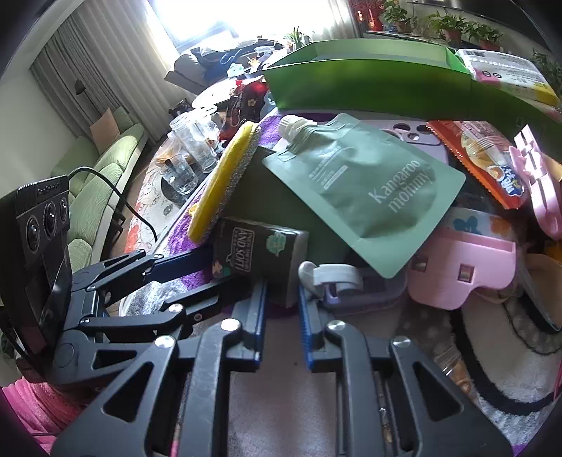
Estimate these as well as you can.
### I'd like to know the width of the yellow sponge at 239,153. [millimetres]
roughly 15 mm

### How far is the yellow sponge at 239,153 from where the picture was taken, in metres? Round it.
Its depth is about 0.12 m.

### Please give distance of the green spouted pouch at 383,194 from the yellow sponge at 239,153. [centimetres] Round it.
9 cm

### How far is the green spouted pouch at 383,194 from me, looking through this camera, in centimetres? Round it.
About 11 cm.

